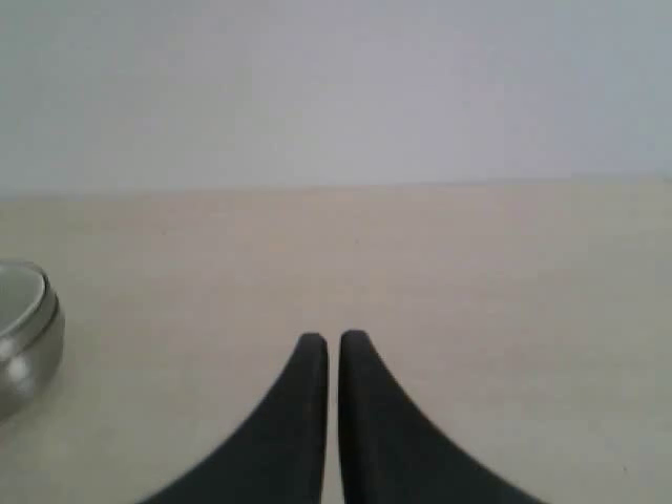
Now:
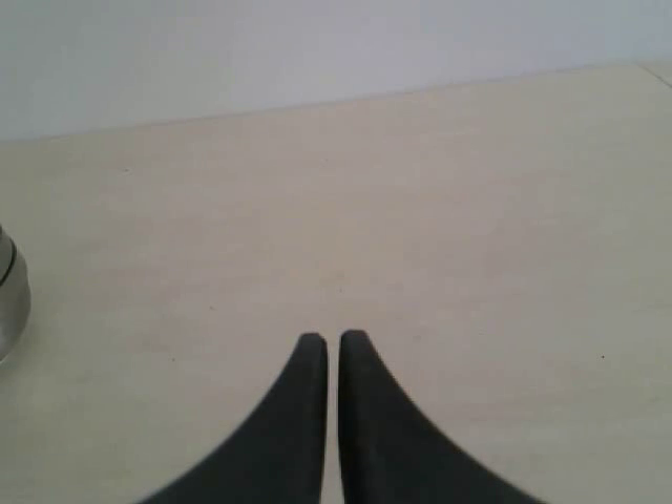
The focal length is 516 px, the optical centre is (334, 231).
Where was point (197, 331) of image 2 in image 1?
[218, 399]
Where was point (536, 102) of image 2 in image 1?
[561, 202]
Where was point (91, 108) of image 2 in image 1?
[139, 168]
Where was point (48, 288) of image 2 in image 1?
[79, 339]
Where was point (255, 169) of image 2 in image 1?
[287, 241]
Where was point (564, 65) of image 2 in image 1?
[590, 169]
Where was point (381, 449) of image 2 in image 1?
on the gripper
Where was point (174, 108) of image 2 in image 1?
[215, 175]
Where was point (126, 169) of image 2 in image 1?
[164, 229]
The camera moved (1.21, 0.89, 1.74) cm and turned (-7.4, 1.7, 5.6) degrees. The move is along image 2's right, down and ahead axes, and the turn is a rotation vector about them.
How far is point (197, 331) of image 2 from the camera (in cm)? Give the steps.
Match in image 1: (218, 399)
Lens distortion: small
Corrected for the turn = (218, 399) rotated by (7.4, -1.7, -5.6) degrees = (219, 340)
Parallax in x = 219 − 197 = 22 px
Pixels from centre = 219 − 334 = -115 px
Depth = (focal length × move right − pixels from centre × move ahead) / parallax = (516 × 1.21 − (-115) × 1.74) / 22 = (624.36 − (-200.1)) / 22 = 824.46 / 22 = 37.5 cm
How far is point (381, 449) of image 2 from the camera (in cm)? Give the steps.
Match in image 1: it moves with the camera, so can't triangulate
Depth ≈ 7.2 cm
